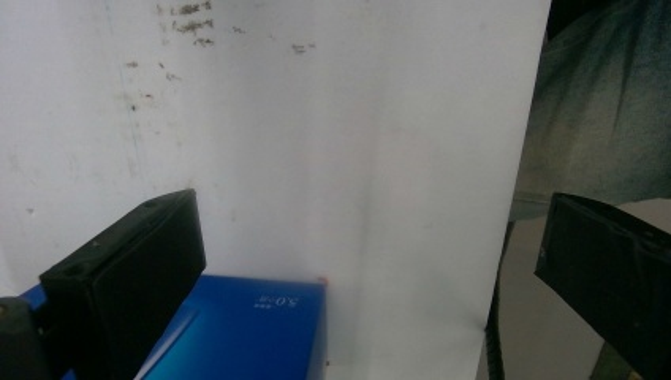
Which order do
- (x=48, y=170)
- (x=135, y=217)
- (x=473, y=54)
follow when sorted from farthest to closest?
(x=48, y=170) → (x=473, y=54) → (x=135, y=217)

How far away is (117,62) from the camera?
0.255 meters

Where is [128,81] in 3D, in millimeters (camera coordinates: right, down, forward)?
(-157, -82, 259)

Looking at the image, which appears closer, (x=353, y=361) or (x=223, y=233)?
(x=223, y=233)

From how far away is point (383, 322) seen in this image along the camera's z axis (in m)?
0.312

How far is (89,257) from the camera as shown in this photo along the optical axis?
61mm

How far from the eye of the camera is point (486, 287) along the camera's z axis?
290mm

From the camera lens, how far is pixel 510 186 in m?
0.258

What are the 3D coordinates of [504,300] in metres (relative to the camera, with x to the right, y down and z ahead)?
(0.520, 0.340, 1.059)

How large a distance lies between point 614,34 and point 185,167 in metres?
0.444

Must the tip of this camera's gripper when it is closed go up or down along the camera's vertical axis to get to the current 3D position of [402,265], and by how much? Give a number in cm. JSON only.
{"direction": "down", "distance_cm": 5.6}

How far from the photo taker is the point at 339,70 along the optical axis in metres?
0.242

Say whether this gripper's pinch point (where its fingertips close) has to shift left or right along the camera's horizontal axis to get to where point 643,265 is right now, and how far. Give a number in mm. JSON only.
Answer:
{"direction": "right", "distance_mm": 48}

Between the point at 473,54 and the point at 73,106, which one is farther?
the point at 73,106

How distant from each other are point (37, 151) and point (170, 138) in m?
0.121

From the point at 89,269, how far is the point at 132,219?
21 mm

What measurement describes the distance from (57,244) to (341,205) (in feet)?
0.882

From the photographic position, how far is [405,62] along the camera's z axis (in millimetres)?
236

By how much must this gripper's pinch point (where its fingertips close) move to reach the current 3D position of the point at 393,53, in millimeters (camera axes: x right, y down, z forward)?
(30, -101, 121)

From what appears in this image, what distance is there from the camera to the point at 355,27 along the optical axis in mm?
232

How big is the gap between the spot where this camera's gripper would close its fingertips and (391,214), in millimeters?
166

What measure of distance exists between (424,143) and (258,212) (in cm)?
14.4

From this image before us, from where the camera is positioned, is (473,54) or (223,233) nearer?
(473,54)

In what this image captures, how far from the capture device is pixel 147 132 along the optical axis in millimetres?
271

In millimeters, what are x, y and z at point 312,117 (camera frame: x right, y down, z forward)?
(-17, -54, 255)

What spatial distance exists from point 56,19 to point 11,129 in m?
0.102

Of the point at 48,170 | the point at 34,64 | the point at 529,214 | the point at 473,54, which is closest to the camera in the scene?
the point at 473,54
